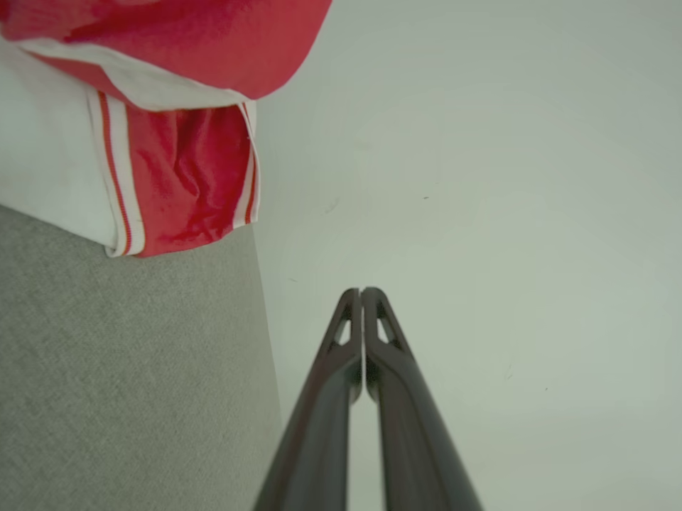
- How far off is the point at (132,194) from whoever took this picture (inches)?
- 6.7 in.
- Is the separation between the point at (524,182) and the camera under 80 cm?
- Yes.
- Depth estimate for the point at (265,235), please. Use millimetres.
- 647 mm.
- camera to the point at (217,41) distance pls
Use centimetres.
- 12.8 cm.
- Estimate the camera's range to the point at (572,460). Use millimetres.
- 940 mm.
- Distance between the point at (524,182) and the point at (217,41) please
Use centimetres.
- 58.0 cm.
